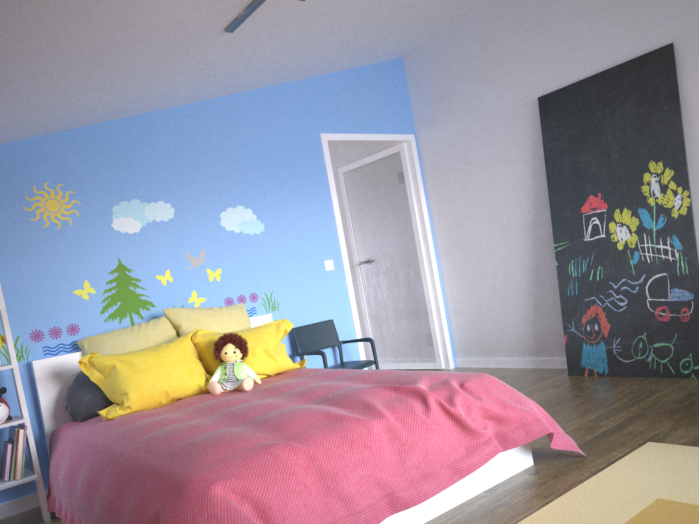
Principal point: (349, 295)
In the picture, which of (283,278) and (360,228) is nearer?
(283,278)

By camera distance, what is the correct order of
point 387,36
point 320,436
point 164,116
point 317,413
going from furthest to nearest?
point 387,36 → point 164,116 → point 317,413 → point 320,436

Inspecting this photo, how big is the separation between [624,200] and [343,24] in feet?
6.89

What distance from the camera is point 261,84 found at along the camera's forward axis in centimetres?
437

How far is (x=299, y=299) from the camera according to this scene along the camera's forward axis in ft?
14.9

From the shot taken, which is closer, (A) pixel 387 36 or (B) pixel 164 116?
(B) pixel 164 116

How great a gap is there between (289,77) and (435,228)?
184 centimetres

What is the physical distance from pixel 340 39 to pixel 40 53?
6.79 ft

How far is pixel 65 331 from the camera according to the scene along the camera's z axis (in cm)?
355

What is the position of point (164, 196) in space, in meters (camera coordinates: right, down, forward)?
(-1.22, -0.65, 3.98)

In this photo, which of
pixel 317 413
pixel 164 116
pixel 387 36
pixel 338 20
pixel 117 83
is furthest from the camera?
pixel 387 36

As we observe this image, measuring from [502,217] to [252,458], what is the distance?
345 centimetres

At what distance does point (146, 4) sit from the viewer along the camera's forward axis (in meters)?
2.32

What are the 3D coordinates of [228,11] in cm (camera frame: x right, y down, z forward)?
(-54, -127, 272)

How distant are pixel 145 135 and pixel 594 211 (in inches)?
119

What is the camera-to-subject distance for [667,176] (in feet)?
12.1

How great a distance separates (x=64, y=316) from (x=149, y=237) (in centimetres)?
71

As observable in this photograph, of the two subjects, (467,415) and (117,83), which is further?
(117,83)

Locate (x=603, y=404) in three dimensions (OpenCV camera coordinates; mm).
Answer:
(1435, 621, 3420)

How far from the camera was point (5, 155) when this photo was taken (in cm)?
344

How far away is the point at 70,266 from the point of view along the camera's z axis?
11.8 feet

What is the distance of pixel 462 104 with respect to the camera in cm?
497

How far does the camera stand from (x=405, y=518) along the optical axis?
2208 mm
